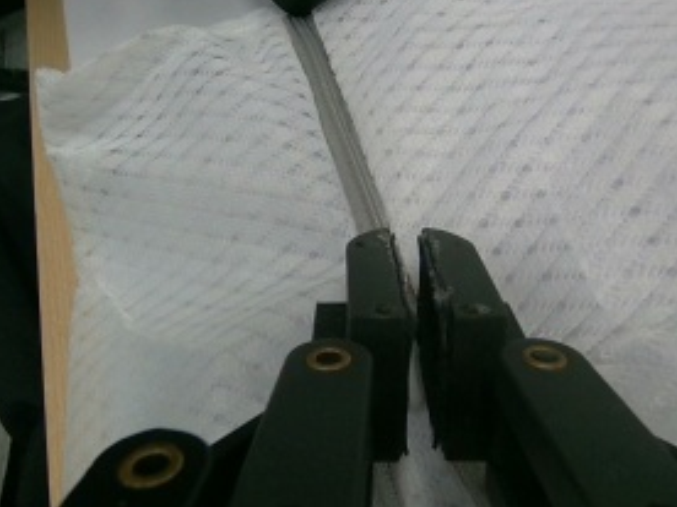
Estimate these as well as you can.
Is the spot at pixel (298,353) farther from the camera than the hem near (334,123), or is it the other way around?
hem near (334,123)
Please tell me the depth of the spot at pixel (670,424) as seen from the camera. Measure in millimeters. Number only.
84
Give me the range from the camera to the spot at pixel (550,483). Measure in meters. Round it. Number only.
0.05
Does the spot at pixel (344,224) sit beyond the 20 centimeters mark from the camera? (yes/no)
no
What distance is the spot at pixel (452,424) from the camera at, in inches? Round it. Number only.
3
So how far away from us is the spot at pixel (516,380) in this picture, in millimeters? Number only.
64
